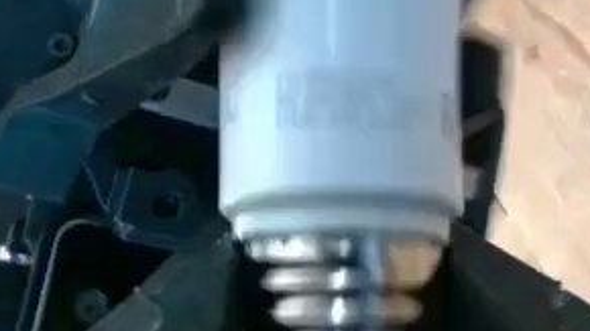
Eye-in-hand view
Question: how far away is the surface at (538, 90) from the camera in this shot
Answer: Roughly 0.479 m.

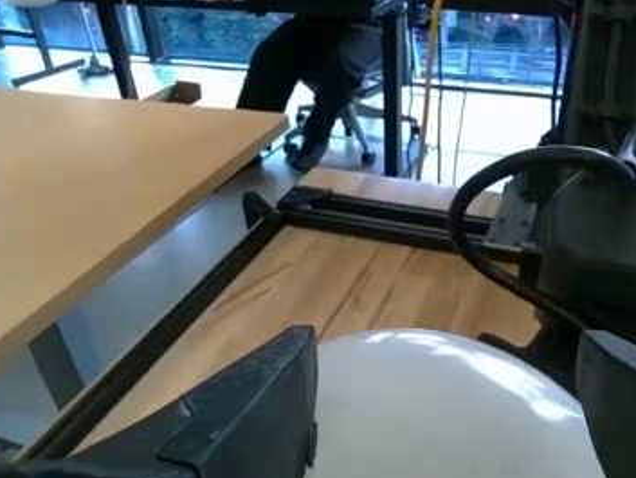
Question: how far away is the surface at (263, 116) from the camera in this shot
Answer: Roughly 0.963 m.

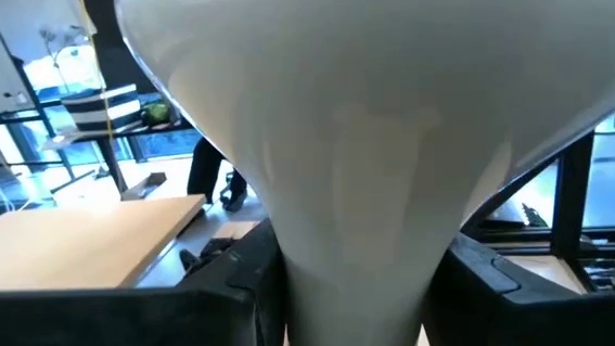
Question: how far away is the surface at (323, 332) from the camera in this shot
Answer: Roughly 0.079 m.

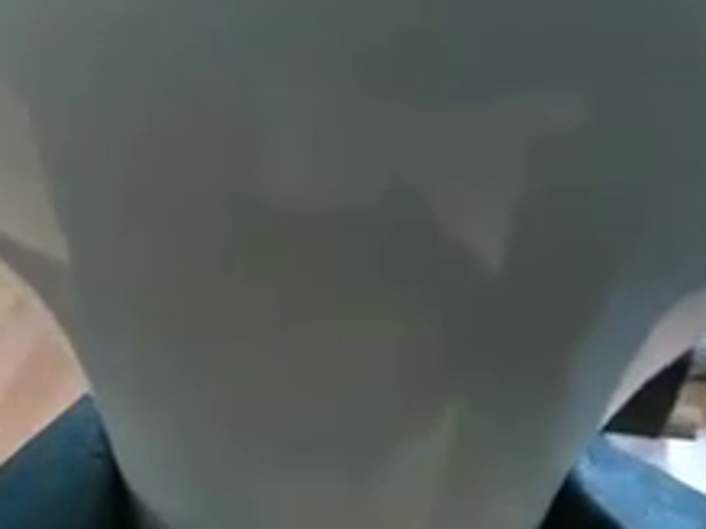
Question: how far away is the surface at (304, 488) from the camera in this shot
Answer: Roughly 0.069 m.

